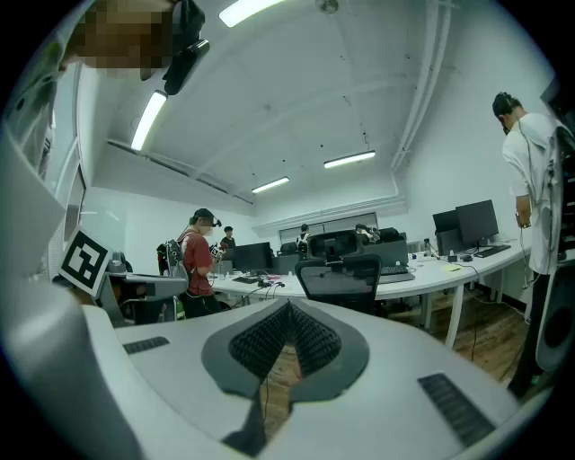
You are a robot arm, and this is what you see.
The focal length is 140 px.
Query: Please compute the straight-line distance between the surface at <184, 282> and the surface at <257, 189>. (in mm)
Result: 3805 mm
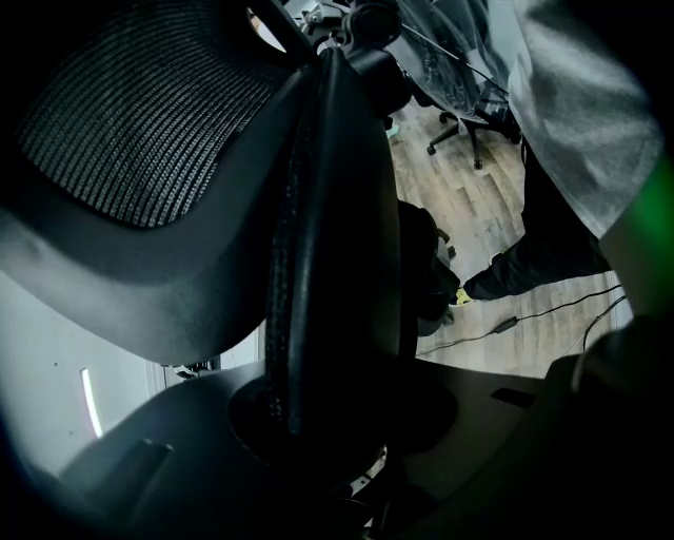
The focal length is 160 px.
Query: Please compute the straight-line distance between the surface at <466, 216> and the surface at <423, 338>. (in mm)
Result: 777 mm
